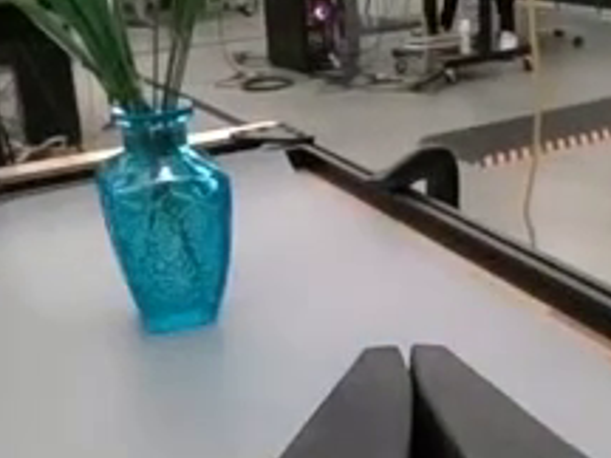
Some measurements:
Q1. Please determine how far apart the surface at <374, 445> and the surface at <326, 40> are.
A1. The distance separating the surface at <374, 445> and the surface at <326, 40> is roughly 614.8 centimeters.

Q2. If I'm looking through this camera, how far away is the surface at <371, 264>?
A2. In camera coordinates, the surface at <371, 264> has a depth of 62.1 centimeters.

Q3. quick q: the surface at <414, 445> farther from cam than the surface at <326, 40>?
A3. No.

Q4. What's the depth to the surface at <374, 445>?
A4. The image puts the surface at <374, 445> at a depth of 7.7 centimeters.

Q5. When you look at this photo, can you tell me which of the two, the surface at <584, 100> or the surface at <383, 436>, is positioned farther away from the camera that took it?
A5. Checking the surface at <584, 100> against the surface at <383, 436>, the farther from the camera turns out to be the surface at <584, 100>.

